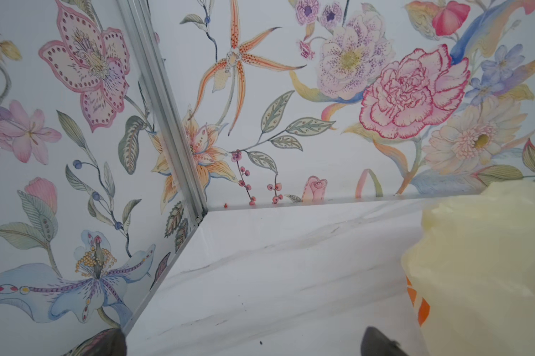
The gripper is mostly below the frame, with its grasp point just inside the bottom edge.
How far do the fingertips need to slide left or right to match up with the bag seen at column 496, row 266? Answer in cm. 14.8 centimeters to the right
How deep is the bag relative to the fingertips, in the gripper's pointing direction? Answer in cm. 4.8 centimeters
